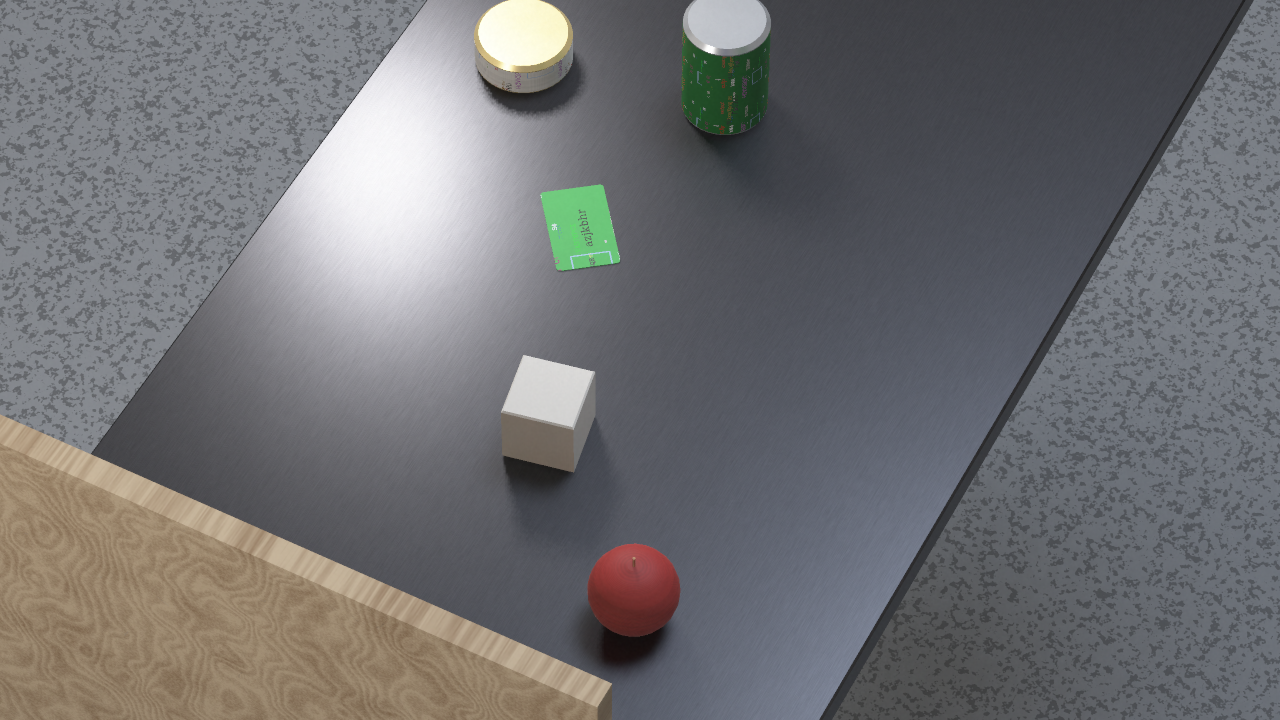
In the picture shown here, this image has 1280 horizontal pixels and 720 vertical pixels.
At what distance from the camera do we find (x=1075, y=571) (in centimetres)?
463.1

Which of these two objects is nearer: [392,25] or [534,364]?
[534,364]

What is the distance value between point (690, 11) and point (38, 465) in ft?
3.292

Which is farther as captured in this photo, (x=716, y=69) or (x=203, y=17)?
(x=203, y=17)

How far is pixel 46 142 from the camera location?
498.0 cm

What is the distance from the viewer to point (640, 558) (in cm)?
342.8

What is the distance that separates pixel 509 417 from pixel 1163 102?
67.3 centimetres

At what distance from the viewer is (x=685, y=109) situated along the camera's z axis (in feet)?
12.392

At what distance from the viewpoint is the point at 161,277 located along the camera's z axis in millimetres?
4863

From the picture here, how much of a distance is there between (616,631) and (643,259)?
1.279 feet

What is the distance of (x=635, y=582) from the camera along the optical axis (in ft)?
11.207

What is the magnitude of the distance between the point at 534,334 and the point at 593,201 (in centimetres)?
14.9

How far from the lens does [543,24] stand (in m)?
3.805

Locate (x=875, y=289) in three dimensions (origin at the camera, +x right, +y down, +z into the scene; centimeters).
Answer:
(19.5, -5.8, 367.5)

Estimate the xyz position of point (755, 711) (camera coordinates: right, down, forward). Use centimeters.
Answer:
(8.9, 27.2, 342.2)

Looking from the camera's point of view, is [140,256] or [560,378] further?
[140,256]

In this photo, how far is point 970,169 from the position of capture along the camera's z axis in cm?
375.4

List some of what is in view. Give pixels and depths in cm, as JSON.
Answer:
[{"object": "cube", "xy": [548, 413], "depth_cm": 352.0}]
